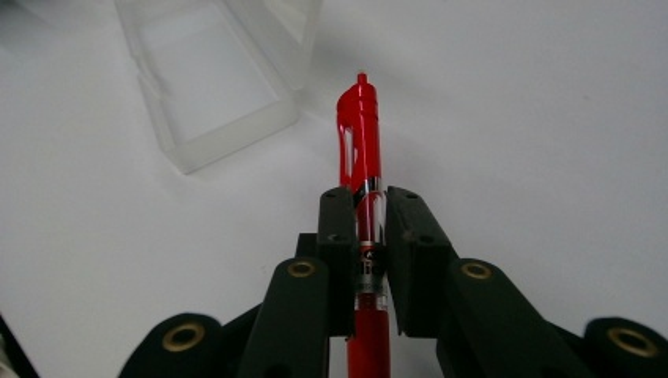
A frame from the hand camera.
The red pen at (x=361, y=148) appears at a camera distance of ten centimetres.
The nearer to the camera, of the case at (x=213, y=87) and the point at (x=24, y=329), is the point at (x=24, y=329).
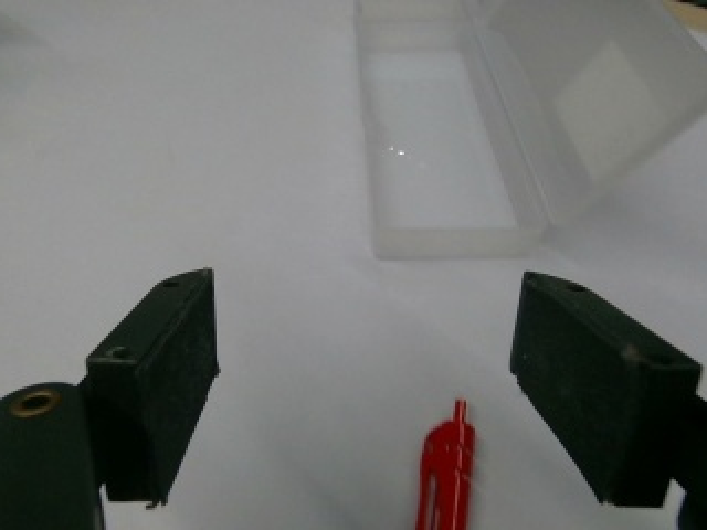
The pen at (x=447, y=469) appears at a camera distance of fifteen centimetres.
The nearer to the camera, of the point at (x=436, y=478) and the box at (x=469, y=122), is the point at (x=436, y=478).
